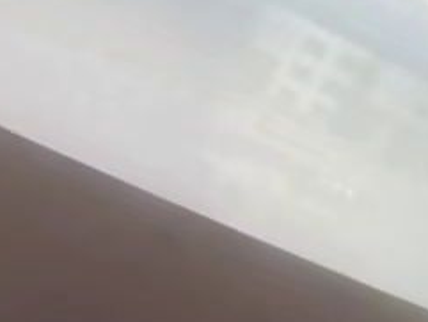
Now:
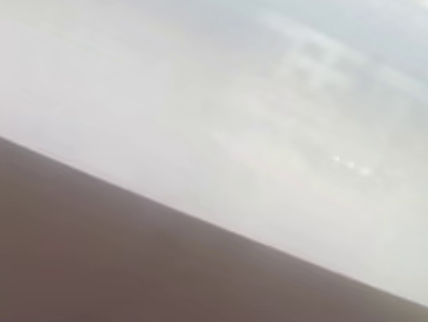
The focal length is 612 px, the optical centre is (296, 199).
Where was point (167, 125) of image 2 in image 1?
[166, 120]
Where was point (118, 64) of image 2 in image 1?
[117, 55]
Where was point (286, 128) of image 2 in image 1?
[291, 125]
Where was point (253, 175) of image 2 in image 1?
[254, 174]
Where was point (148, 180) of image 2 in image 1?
[144, 178]
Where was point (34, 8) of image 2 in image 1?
out of view
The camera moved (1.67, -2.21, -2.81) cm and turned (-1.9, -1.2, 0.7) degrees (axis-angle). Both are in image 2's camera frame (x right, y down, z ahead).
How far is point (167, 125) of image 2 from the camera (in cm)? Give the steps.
In image 1: (166, 120)
Lens distortion: small
Corrected for the turn = (166, 120) rotated by (1.9, 1.2, -0.7) degrees = (178, 101)
Disparity in y = 101 - 125 = -24 px
Pixels from centre = 101 - 199 = -98 px
Depth = (focal length * move down - pixels from centre * move ahead) / disparity = (612 * (-2.21) - (-98) * (-2.81)) / (-24) = (-1352.52 - 275.38) / (-24) = -1627.9 / (-24) = 67.8 cm
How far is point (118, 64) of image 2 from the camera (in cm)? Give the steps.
In image 1: (117, 55)
Lens distortion: too large to triangulate
Depth by eye ~ 62.7 cm
